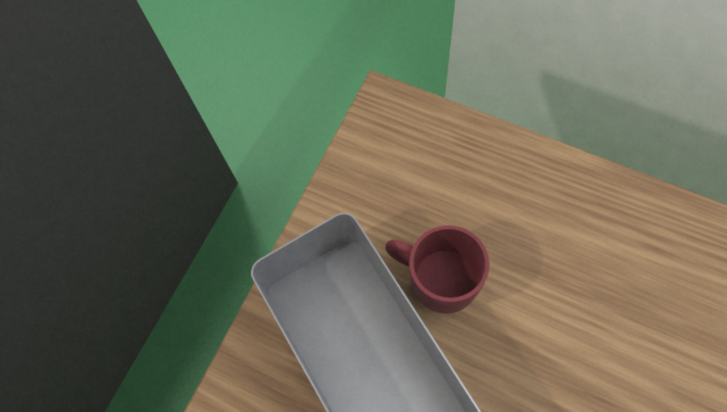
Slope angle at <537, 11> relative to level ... 90 deg
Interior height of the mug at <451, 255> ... 5.6 centimetres
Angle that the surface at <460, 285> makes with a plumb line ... 90 deg
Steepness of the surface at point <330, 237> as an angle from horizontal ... 90 deg
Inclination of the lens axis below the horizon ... 68 deg
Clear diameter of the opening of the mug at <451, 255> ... 6.5 centimetres
